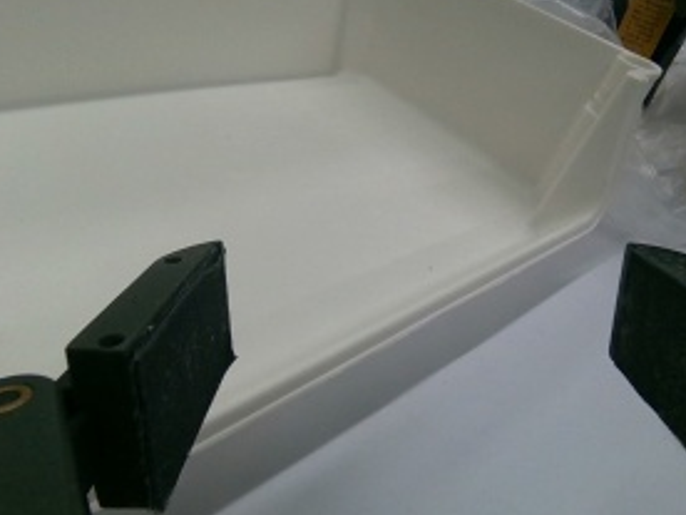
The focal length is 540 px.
Check: the white tray at 488,80 nearer than 0.1 meters to camera? Format: JSON
Answer:
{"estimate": false}
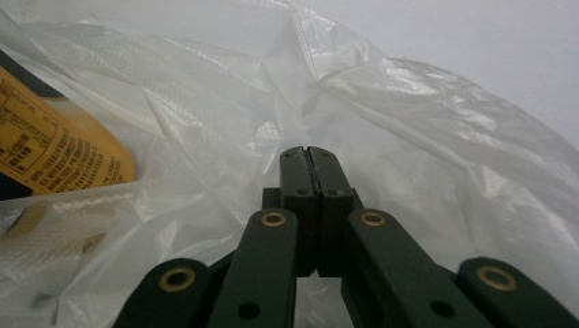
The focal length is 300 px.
Check: the point at 164,274 nearer than 0.1 meters to camera? Format: JSON
Answer:
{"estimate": true}
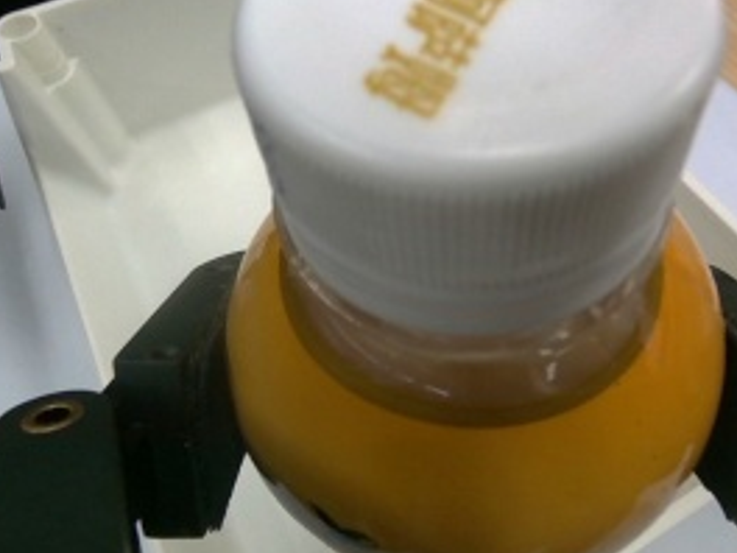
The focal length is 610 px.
Check: the point at 325,462 nearer than 0.04 meters to camera? Format: JSON
Answer:
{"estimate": false}
